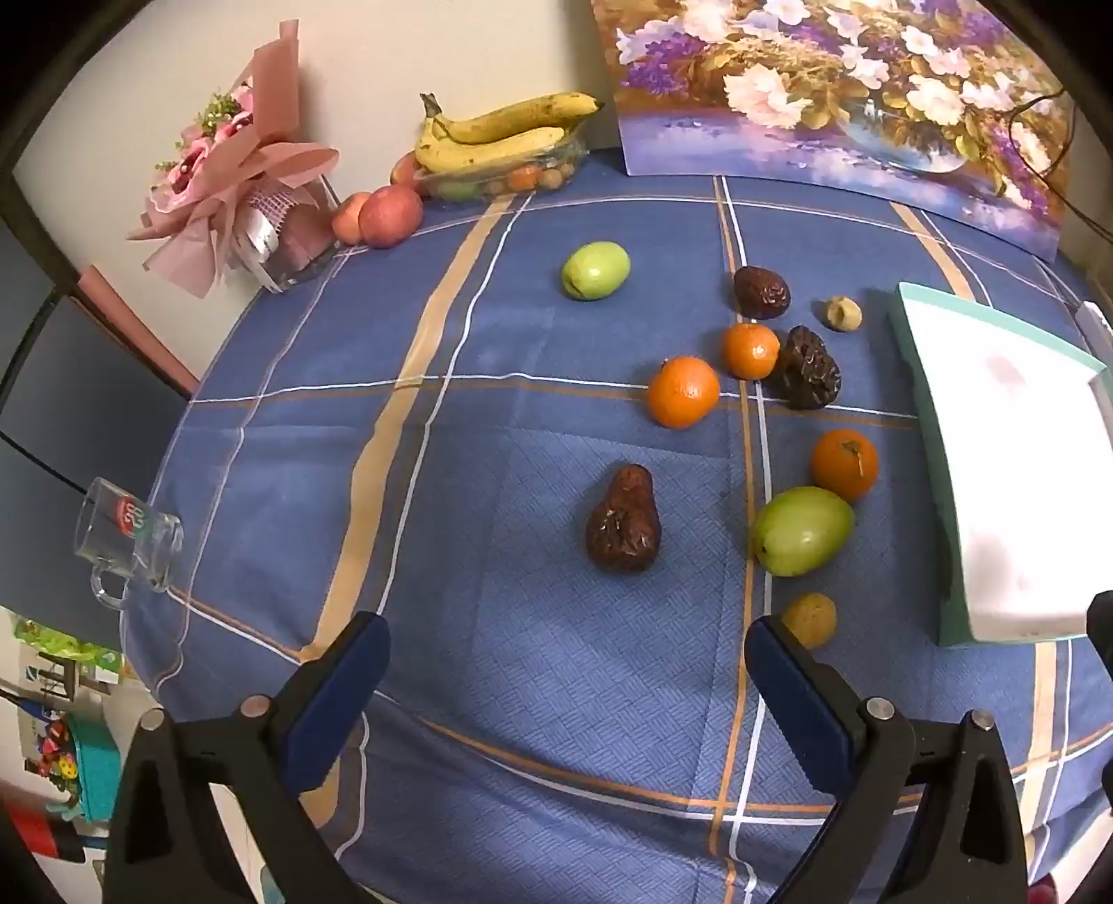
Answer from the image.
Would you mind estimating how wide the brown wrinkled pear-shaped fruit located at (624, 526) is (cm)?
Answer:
approximately 3.1 centimeters
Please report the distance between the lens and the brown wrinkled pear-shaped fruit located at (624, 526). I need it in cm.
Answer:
approximately 18.2 centimeters
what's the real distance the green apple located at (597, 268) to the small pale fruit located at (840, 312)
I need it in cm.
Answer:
approximately 16.3 centimeters
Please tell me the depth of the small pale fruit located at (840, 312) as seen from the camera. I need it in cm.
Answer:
approximately 21.3 centimeters
